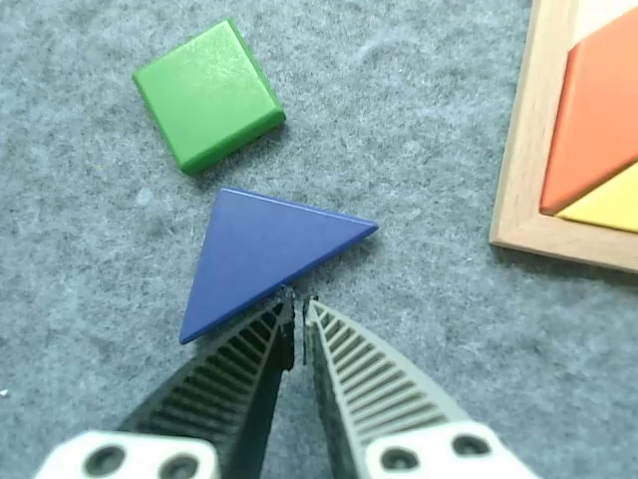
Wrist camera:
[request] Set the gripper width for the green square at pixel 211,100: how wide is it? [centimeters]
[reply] 3.4 cm
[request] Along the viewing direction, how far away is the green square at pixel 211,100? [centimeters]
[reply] 13.4 cm
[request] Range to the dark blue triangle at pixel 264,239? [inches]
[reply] 5.0 in
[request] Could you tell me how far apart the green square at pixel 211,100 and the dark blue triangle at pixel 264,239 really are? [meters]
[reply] 0.045 m
